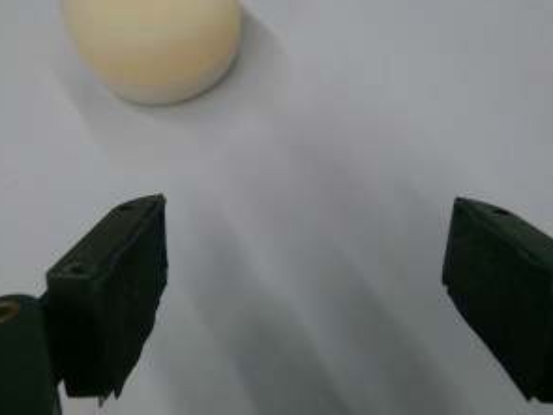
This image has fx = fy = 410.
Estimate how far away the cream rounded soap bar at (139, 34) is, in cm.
14.8
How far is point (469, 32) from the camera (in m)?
0.17
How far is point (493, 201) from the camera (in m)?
0.14
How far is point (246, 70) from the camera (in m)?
0.17
